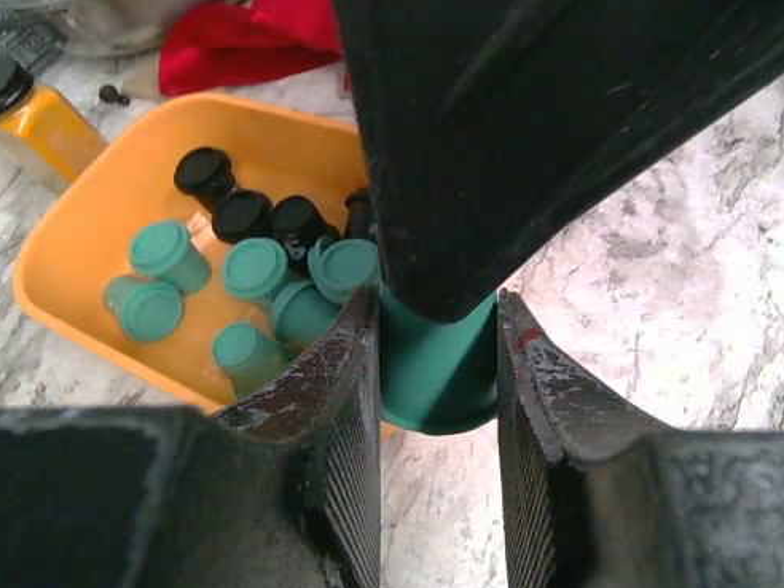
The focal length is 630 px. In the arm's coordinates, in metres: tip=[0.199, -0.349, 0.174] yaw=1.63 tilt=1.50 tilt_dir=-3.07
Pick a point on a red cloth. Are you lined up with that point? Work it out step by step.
Red cloth: at (225, 43)
Spot straight below the gripper: (512, 480)
Error right in the picture ≈ -0.205 m
Error up in the picture ≈ 0.336 m
Picture right, in the arm's axes = (cos(yaw), sin(yaw)) = (cos(1.63), sin(1.63)) = (-0.059, 0.998)
Picture up, in the arm's axes = (-sin(yaw), cos(yaw)) = (-0.998, -0.059)
Move = error right · picture right + error up · picture up = -0.205 · (-0.059, 0.998) + 0.336 · (-0.998, -0.059) = (-0.323, -0.224) m
New position = tip + move = (0.199, -0.349) + (-0.323, -0.224) = (-0.124, -0.573) m
Length of the move = √((-0.323)² + (-0.224)²) = 0.393 m
Lined up (within 0.02 m)? 0.393 ≥ 0.02, so no
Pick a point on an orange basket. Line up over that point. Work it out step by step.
Orange basket: at (286, 153)
Spot straight below the gripper: (512, 480)
Error right in the picture ≈ -0.129 m
Error up in the picture ≈ 0.196 m
Picture right, in the arm's axes = (cos(yaw), sin(yaw)) = (cos(1.63), sin(1.63)) = (-0.059, 0.998)
Picture up, in the arm's axes = (-sin(yaw), cos(yaw)) = (-0.998, -0.059)
Move = error right · picture right + error up · picture up = -0.129 · (-0.059, 0.998) + 0.196 · (-0.998, -0.059) = (-0.188, -0.140) m
New position = tip + move = (0.199, -0.349) + (-0.188, -0.140) = (0.011, -0.489) m
Length of the move = √((-0.188)² + (-0.140)²) = 0.234 m
Lined up to begin with (within 0.02 m)? 0.234 ≥ 0.02, so no
